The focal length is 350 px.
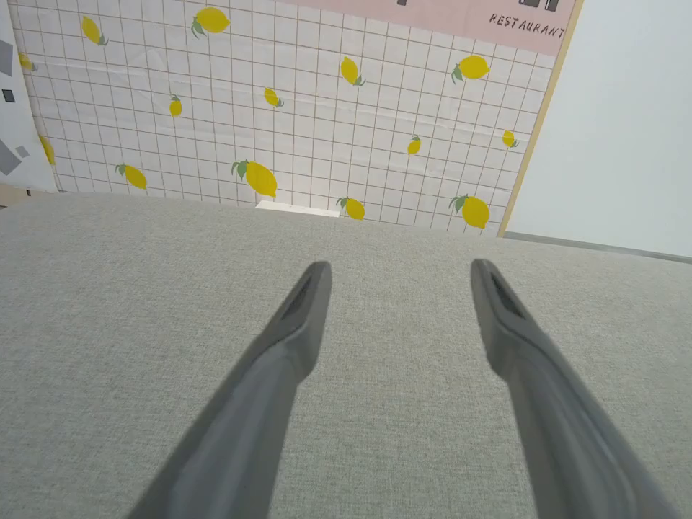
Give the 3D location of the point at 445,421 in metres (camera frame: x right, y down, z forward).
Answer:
(0.063, 0.102, 0.219)

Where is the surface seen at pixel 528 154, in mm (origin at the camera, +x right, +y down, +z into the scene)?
(473, -275, 858)

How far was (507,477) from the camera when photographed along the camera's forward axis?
0.635 feet

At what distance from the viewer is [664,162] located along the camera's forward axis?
0.98m

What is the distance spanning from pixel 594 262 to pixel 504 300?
45.5 cm

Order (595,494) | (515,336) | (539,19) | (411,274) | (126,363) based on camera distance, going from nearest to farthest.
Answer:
(595,494) → (515,336) → (126,363) → (411,274) → (539,19)

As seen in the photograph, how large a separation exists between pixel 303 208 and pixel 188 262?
67.7 centimetres

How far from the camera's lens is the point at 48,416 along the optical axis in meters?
0.21

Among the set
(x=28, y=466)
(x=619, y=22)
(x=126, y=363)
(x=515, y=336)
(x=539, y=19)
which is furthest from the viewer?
(x=619, y=22)

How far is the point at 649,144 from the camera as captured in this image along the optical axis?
95.8 centimetres

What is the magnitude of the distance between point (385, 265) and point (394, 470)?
0.20 metres

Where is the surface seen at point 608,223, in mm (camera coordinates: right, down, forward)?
(907, -126, 1108)

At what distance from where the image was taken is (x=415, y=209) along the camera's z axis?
3.182 ft

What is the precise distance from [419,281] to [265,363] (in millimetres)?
277

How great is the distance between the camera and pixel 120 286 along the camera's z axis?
12.08 inches

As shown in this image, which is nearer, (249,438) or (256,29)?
(249,438)

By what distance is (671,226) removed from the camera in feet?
3.57

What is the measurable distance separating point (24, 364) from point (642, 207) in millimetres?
1484

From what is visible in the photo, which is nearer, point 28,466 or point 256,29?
point 28,466

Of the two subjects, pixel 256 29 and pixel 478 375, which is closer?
pixel 478 375

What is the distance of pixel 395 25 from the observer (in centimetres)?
74.7

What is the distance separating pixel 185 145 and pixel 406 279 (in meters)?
0.83

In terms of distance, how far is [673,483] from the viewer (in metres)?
0.19
